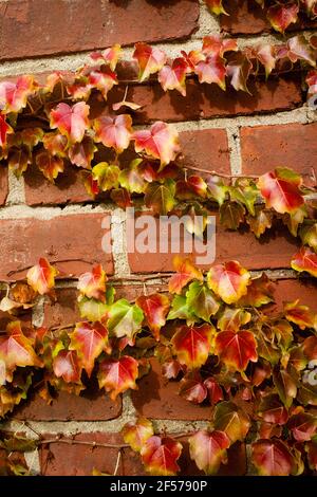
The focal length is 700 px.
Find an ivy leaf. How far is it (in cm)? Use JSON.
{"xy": [89, 343], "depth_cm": 73.1}
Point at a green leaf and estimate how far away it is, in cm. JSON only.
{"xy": [201, 300], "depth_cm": 72.1}
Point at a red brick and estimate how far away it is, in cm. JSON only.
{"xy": [212, 99], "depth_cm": 74.4}
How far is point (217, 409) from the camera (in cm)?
72.4
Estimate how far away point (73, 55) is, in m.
0.758
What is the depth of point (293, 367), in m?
0.712
